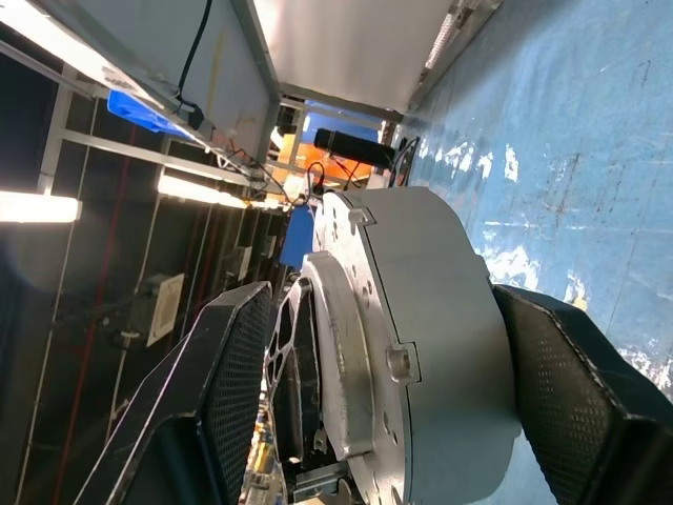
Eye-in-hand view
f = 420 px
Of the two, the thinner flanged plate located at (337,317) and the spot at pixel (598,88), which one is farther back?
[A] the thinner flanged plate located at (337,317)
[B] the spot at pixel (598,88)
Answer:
[B]
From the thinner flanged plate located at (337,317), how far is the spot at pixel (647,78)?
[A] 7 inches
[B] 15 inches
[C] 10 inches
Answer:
[C]
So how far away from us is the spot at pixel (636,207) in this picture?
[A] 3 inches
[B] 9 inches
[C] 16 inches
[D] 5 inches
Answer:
[B]
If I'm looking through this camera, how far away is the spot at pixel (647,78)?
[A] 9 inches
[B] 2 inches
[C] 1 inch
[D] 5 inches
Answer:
[A]
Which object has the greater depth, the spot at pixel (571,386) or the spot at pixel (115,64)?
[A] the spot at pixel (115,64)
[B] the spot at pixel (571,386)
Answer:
[A]
